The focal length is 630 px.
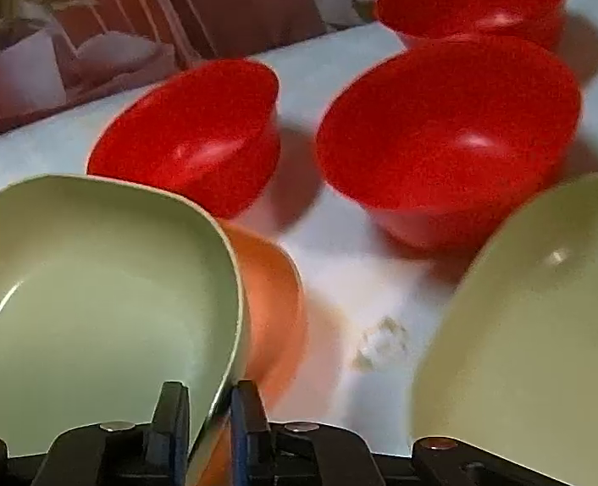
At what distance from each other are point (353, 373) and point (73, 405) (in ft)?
0.379

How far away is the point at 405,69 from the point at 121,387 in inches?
8.16

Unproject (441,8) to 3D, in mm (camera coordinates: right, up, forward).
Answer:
(93, 147, 377)

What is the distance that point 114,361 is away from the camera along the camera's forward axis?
183mm

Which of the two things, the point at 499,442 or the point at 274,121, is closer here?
the point at 499,442

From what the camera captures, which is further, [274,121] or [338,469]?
[274,121]

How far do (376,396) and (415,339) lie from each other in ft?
0.094

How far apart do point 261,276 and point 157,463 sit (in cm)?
16.4

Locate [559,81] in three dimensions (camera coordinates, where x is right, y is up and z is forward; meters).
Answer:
(0.113, 0.068, 0.250)

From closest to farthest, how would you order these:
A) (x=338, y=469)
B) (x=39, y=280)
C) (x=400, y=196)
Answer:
(x=338, y=469)
(x=39, y=280)
(x=400, y=196)

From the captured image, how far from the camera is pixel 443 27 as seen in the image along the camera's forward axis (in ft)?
1.241

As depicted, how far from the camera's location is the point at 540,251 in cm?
23.3

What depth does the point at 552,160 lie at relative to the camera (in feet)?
0.749

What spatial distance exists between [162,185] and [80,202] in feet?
0.569

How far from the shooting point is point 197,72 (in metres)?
0.377

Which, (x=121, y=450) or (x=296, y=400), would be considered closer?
(x=121, y=450)

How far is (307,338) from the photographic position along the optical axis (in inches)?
10.60

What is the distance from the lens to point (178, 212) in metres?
0.187

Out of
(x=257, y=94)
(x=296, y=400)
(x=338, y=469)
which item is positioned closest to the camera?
(x=338, y=469)

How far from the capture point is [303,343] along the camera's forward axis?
25.7cm

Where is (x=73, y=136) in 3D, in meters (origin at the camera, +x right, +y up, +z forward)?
(-0.188, 0.091, 0.505)

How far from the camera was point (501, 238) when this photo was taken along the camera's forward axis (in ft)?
0.746

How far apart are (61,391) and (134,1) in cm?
46.8
